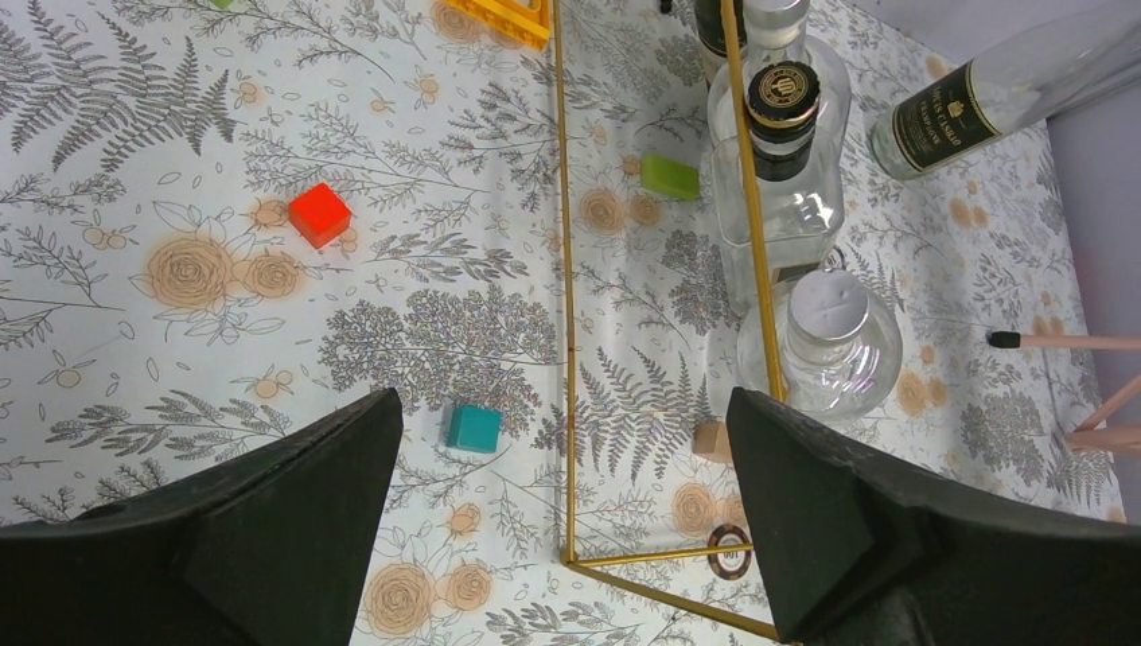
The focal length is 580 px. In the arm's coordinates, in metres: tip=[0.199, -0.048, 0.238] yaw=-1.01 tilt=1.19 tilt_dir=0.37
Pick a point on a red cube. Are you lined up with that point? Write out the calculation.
Red cube: at (319, 211)
Going straight down, the gripper lands at: (404, 451)
Gap right in the picture ~ -0.065 m
Gap up in the picture ~ 0.134 m
Picture right, in the arm's axes = (cos(yaw), sin(yaw)) = (cos(-1.01), sin(-1.01)) = (0.532, -0.847)
Picture up, in the arm's axes = (-sin(yaw), cos(yaw)) = (0.847, 0.532)
Move = gap right * picture right + gap up * picture up = -0.065 * (0.532, -0.847) + 0.134 * (0.847, 0.532) = (0.079, 0.126) m
Goal = tip + move = (0.199, -0.048) + (0.079, 0.126) = (0.278, 0.078) m
Distance to move = sqrt(0.079**2 + 0.126**2) = 0.149 m
Lined up (within 0.02 m)? 0.149 >= 0.02, so no
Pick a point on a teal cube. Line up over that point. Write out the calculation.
Teal cube: at (472, 434)
Going straight down, the gripper lands at: (404, 451)
Gap right in the picture ~ 0.035 m
Gap up in the picture ~ 0.010 m
Picture right, in the arm's axes = (cos(yaw), sin(yaw)) = (cos(-1.01), sin(-1.01)) = (0.532, -0.847)
Picture up, in the arm's axes = (-sin(yaw), cos(yaw)) = (0.847, 0.532)
Move = gap right * picture right + gap up * picture up = 0.035 * (0.532, -0.847) + 0.010 * (0.847, 0.532) = (0.027, -0.024) m
Goal = tip + move = (0.199, -0.048) + (0.027, -0.024) = (0.226, -0.072) m
Distance to move = sqrt(0.027**2 + (-0.024)**2) = 0.036 m
Already lined up (within 0.02 m)? 0.036 >= 0.02, so no
